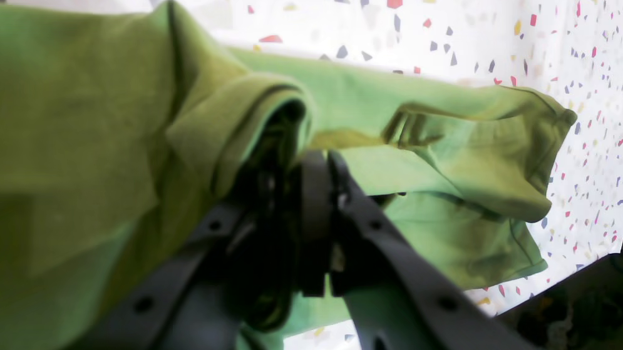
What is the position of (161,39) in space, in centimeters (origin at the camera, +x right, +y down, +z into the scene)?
(-5.8, -5.2, 13.2)

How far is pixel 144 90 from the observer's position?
0.132 meters

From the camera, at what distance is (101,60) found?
12.6 cm

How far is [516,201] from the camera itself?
270 mm

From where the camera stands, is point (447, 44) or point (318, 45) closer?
point (318, 45)

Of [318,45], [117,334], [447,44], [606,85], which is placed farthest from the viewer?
[606,85]

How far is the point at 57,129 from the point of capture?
0.122m

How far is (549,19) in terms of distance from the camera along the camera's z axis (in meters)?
0.320

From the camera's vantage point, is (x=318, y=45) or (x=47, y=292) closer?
(x=47, y=292)

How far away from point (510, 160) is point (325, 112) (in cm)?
18.4

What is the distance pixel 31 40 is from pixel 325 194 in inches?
4.53

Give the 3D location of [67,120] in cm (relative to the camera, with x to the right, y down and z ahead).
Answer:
(-9.0, -2.0, 12.3)

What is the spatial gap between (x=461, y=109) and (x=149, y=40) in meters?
0.205

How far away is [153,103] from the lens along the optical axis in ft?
0.437

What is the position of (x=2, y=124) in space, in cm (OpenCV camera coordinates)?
(-10.7, -1.7, 11.4)

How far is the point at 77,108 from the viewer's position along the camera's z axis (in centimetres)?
12.4

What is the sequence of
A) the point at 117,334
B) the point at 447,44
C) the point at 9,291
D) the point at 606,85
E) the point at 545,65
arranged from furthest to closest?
the point at 606,85, the point at 545,65, the point at 447,44, the point at 9,291, the point at 117,334

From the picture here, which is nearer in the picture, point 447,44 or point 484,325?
point 484,325

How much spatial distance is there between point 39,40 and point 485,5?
28.3cm

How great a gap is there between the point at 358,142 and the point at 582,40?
33.9 centimetres

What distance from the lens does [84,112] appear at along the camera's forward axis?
0.410ft

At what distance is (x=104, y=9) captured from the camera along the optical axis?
0.134 meters

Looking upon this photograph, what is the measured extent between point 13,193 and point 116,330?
0.095 m
